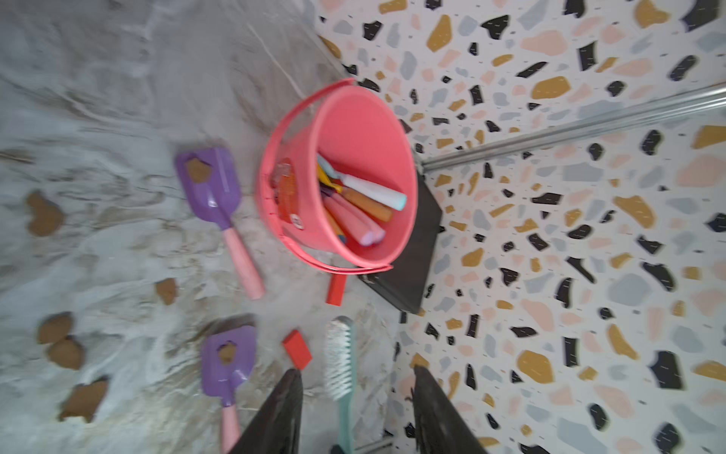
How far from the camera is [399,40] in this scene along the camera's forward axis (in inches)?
19.39

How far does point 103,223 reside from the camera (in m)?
0.271

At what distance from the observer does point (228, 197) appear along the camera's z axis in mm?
358

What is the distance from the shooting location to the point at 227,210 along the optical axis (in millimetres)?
361

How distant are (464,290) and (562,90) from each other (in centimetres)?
45.4

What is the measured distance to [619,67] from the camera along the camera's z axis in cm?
45.9

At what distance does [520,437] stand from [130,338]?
2.207 feet

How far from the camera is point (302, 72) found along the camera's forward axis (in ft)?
1.528

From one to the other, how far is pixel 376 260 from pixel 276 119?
281 mm

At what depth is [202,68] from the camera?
13.58 inches

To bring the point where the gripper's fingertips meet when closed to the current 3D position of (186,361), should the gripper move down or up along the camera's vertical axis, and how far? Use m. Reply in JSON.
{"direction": "down", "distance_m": 0.099}

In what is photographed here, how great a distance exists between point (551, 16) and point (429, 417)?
585mm

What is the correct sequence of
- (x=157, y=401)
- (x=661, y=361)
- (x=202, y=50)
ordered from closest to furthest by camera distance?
(x=157, y=401)
(x=202, y=50)
(x=661, y=361)

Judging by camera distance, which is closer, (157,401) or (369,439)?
(157,401)

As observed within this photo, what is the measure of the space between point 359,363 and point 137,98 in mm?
554

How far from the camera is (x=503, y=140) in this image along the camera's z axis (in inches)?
26.59

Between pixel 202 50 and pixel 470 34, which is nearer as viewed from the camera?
pixel 202 50

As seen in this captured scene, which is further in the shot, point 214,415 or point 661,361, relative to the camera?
point 661,361

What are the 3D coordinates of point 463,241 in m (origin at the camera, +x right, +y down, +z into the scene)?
(0.287, 0.013, 0.697)

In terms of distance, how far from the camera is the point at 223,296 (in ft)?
1.180

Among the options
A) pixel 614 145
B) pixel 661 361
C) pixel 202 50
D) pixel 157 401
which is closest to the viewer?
pixel 157 401

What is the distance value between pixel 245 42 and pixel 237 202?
232mm

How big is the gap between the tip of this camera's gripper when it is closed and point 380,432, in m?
0.652

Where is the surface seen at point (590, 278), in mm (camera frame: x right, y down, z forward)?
(472, 79, 519)

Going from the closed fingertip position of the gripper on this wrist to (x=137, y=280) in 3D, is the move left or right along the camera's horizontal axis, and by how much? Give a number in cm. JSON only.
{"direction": "left", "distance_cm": 25.3}

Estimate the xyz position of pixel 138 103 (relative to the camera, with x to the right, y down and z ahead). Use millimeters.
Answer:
(-254, -144, 294)

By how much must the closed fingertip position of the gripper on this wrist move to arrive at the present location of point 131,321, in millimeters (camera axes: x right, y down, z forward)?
(-256, 39, 192)
